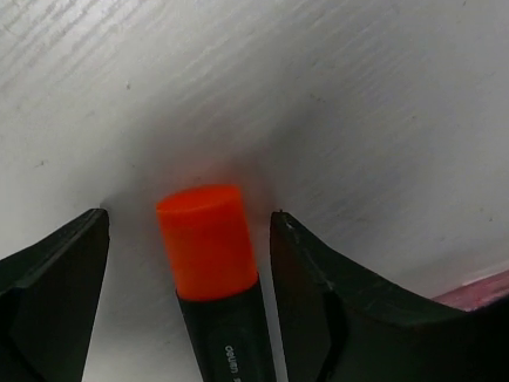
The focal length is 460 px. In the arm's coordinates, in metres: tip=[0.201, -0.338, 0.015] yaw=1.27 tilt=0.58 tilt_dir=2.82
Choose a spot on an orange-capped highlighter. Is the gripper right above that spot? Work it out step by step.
Orange-capped highlighter: at (230, 365)
Where the gripper would land: (186, 221)
Error right in the image ≈ 0.014 m
Error up in the image ≈ -0.050 m
Image right, in the arm's axes = (cos(yaw), sin(yaw)) = (cos(1.27), sin(1.27)) = (0.296, 0.955)
Image up, in the arm's axes = (-sin(yaw), cos(yaw)) = (-0.955, 0.296)
Move = error right · image right + error up · image up = 0.014 · (0.296, 0.955) + (-0.050) · (-0.955, 0.296) = (0.052, -0.001) m
Target = tip + move = (0.201, -0.338) + (0.052, -0.001) = (0.253, -0.339) m
Length of the move = √(0.052² + (-0.001)²) = 0.052 m
Lined up (within 0.02 m)? 0.052 ≥ 0.02, so no
